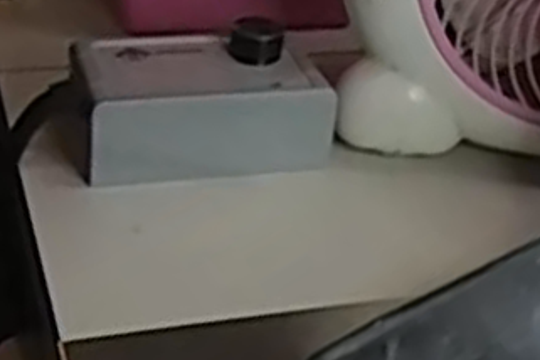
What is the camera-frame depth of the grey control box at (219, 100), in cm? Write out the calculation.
Edge pixels: (80, 113), (336, 93)
Real size across the line of sight ≈ 13.9 cm
Apparent size = √((336 - 80)² + (113 - 93)²) = 257 px
Focal length ≈ 1190 px
Distance = focal length · real size / apparent size = 1190 · 13.9 / 257 = 64.4 cm
